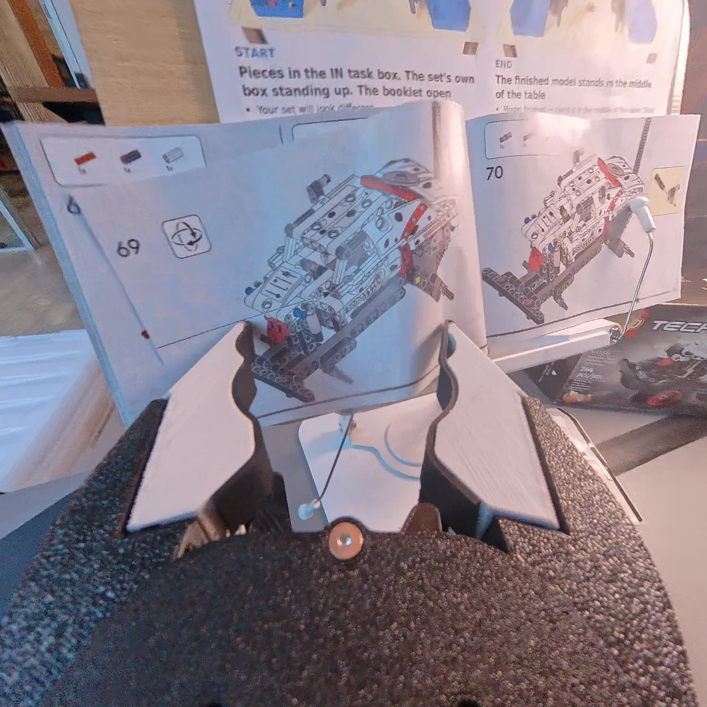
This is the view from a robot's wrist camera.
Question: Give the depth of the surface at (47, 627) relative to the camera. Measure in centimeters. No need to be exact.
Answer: 5cm from the camera.

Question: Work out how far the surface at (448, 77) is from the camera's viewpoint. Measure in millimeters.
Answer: Somewhere near 149mm.

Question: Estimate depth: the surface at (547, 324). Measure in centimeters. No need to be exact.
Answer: Maybe 19cm.

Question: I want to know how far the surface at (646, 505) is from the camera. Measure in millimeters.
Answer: Close to 272mm.

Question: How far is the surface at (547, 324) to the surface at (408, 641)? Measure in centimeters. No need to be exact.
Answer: Just about 20cm.

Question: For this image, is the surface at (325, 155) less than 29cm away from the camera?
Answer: yes

